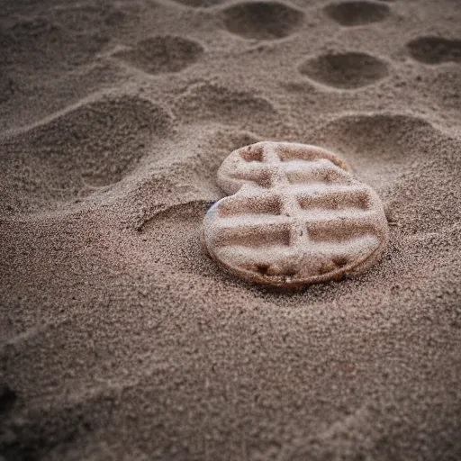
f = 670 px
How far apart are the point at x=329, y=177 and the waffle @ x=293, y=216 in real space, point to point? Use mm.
45 mm

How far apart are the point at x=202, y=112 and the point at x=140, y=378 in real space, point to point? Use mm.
208 mm

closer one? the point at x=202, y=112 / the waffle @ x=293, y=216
the waffle @ x=293, y=216

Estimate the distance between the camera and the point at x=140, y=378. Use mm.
323 mm

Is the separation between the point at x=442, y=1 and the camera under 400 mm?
no

